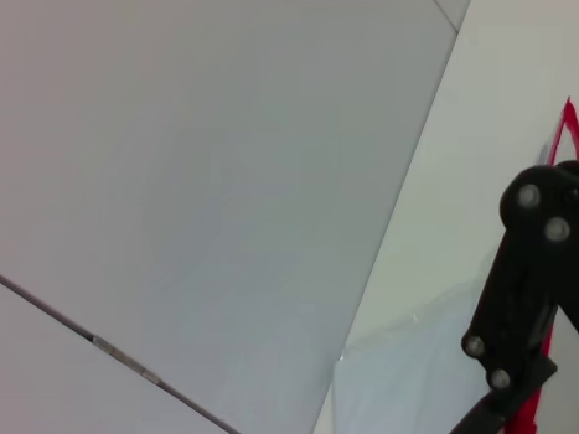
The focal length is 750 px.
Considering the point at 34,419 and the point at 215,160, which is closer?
the point at 34,419

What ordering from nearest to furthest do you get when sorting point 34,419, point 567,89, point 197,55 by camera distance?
point 34,419
point 197,55
point 567,89

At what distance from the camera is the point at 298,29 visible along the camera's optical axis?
0.52 m

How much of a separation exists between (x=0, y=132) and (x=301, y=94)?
0.22m

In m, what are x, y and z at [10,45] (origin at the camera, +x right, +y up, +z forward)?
(-0.133, 0.082, 0.367)

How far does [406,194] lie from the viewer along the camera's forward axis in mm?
585

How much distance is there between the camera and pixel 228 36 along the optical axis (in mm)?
471

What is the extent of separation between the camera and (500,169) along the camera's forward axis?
0.53 metres

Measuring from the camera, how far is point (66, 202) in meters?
0.38

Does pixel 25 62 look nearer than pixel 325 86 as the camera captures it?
Yes

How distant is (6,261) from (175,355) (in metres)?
0.11

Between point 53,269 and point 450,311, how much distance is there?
241 mm

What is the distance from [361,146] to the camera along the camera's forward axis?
21.81 inches

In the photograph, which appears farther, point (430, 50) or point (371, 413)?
point (430, 50)

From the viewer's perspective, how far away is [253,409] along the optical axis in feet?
1.48

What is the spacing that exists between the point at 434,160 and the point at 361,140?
0.07m

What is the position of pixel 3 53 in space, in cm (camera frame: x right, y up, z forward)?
(-13.5, 7.7, 36.4)

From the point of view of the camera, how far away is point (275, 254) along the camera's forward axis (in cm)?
47.8

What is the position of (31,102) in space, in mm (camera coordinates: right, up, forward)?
(-125, 55, 371)

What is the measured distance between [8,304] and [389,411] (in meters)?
0.23

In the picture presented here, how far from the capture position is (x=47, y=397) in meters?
0.36

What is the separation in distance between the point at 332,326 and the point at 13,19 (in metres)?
0.27

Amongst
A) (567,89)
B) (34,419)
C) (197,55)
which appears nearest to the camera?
(34,419)
